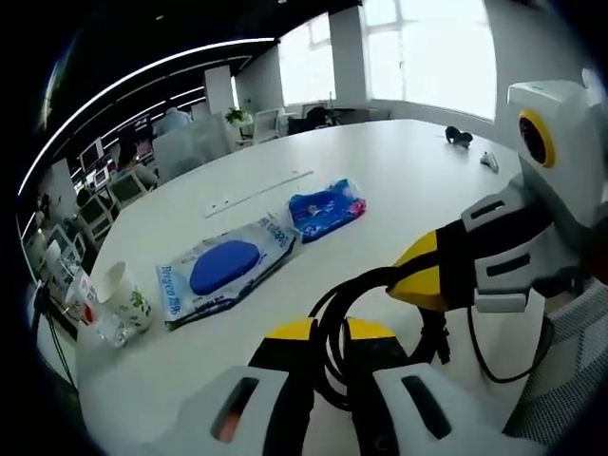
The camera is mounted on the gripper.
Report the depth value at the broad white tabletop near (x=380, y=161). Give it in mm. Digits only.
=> 543
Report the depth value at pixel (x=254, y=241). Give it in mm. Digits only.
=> 287
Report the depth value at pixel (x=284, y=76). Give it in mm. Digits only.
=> 3285
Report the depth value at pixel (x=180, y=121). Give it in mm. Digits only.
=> 1578
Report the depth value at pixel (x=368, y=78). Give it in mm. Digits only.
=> 2123
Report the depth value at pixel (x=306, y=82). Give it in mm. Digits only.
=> 3016
